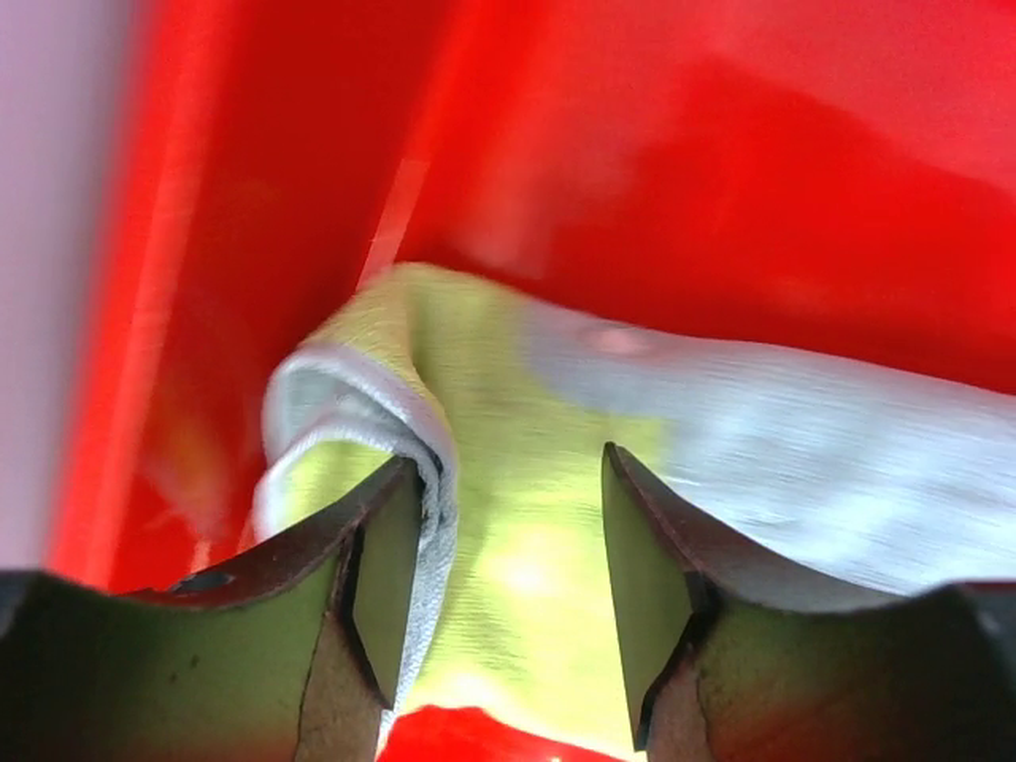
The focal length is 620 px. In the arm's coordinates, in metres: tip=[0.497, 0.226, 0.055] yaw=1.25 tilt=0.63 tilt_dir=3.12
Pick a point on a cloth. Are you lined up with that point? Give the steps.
Cloth: pixel (869, 472)
Spot straight below the gripper: (517, 449)
Error right in the picture ≈ 0.082 m
Error up in the picture ≈ 0.000 m
Picture right, in the arm's axes = (cos(yaw), sin(yaw)) = (cos(1.25), sin(1.25)) = (0.315, 0.949)
Picture up, in the arm's axes = (-sin(yaw), cos(yaw)) = (-0.949, 0.315)
Move = error right × picture right + error up × picture up = 0.082 × (0.315, 0.949) + 0.000 × (-0.949, 0.315) = (0.026, 0.078) m
Goal = tip + move = (0.497, 0.226) + (0.026, 0.078) = (0.523, 0.304) m
Length of the move = √(0.026² + 0.078²) = 0.082 m
Lined up (within 0.02 m)? 0.082 ≥ 0.02, so no
